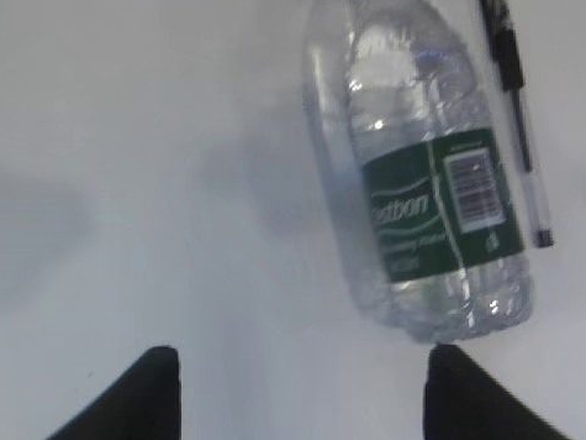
Input: Please estimate the fingertips' distance from the bottle located at (458, 283). Report lengths in metres. A rough figure will do. Tell me briefly.
Output: Approximately 0.14 meters.
Input: am i left of the black-capped pen located at (499, 26)
Output: Yes
Input: What's the approach-axis offset to the black-capped pen located at (499, 26) from the fingertips (metres)? A rough figure will do. Tell me briefly.
Output: 0.23 meters along the approach axis.
